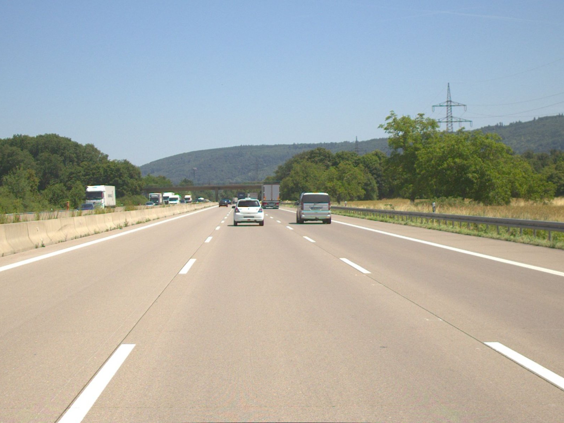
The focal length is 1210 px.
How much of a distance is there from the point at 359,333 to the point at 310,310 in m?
2.62

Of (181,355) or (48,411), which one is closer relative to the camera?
(48,411)

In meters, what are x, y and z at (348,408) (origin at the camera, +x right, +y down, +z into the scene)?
(0.48, 1.42, 8.78)

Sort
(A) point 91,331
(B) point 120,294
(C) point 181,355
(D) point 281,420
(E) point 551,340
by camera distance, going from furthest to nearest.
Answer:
(B) point 120,294 → (A) point 91,331 → (E) point 551,340 → (C) point 181,355 → (D) point 281,420

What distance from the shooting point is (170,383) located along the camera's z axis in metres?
9.93

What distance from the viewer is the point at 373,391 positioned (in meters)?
9.60

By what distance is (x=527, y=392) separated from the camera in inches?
374

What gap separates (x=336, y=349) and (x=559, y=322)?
3779mm

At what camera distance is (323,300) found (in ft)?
59.0

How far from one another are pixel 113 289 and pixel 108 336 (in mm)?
6736

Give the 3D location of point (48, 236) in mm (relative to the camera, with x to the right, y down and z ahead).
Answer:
(-7417, 783, 38335)

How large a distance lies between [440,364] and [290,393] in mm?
2067

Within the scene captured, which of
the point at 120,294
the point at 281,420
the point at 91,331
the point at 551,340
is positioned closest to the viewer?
the point at 281,420

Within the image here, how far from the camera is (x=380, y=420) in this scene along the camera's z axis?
329 inches

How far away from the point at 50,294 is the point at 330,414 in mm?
11306

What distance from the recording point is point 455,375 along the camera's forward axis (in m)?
10.5

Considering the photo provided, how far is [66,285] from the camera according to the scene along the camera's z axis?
69.1 feet

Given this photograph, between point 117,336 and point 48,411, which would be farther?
point 117,336

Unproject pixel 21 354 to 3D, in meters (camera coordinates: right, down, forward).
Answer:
(-2.56, 1.39, 11.84)

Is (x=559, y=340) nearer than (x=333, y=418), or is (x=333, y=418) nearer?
(x=333, y=418)

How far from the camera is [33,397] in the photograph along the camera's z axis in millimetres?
9226

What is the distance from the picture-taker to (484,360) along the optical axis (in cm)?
1147

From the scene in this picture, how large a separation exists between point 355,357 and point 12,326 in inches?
189
